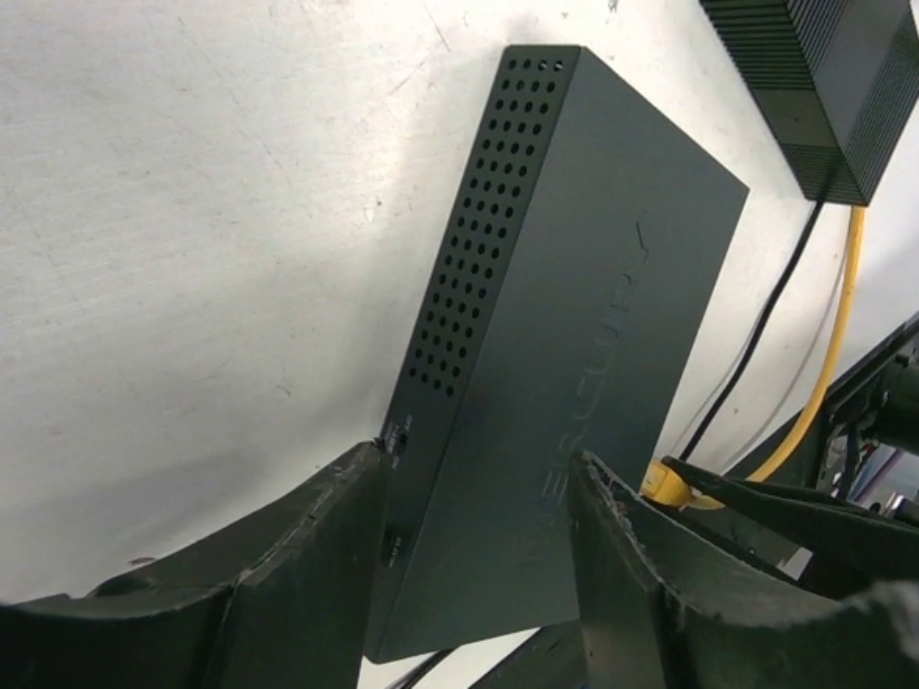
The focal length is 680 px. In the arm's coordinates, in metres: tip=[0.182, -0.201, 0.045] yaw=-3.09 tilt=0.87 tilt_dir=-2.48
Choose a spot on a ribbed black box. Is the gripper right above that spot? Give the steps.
Ribbed black box: at (826, 53)
Where the gripper would land: (372, 402)
Offset right in the picture ≈ 0.168 m
Offset up in the picture ≈ 0.084 m
Picture right, in the arm's axes = (cos(yaw), sin(yaw)) = (cos(-3.09), sin(-3.09)) = (-0.999, -0.052)
Picture up, in the arm's axes = (-sin(yaw), cos(yaw)) = (0.052, -0.999)
Move = offset right * picture right + offset up * picture up = 0.168 * (-0.999, -0.052) + 0.084 * (0.052, -0.999) = (-0.163, -0.093) m
Target = tip + move = (0.182, -0.201) + (-0.163, -0.093) = (0.019, -0.294) m
Length of the move = sqrt((-0.163)^2 + (-0.093)^2) = 0.188 m
Lined up (within 0.02 m)? 0.188 >= 0.02, so no
